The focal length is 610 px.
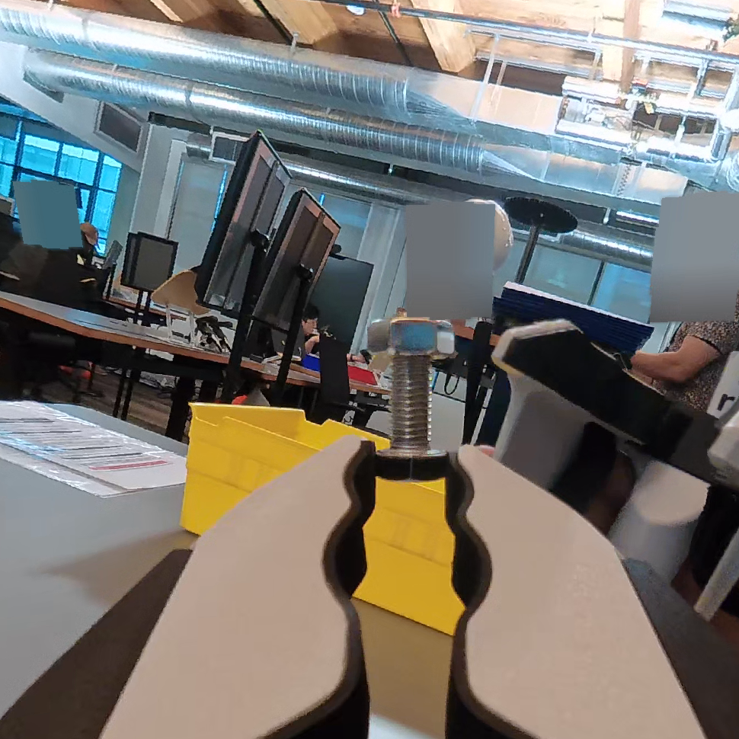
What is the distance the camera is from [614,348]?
1.74 metres

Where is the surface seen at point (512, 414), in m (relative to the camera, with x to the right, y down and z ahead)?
(0.039, 0.014, 0.164)

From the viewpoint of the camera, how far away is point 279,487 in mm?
109

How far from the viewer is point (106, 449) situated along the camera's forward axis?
27.45 inches

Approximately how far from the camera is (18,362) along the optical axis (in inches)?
98.65

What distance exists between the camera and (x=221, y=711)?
0.07m

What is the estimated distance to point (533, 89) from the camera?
507.8 centimetres

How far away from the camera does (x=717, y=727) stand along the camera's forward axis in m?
0.06

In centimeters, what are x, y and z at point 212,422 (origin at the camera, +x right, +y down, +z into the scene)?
(-11.8, 4.8, 48.0)

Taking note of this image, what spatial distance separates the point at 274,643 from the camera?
0.07 m

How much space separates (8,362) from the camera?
250.7 centimetres
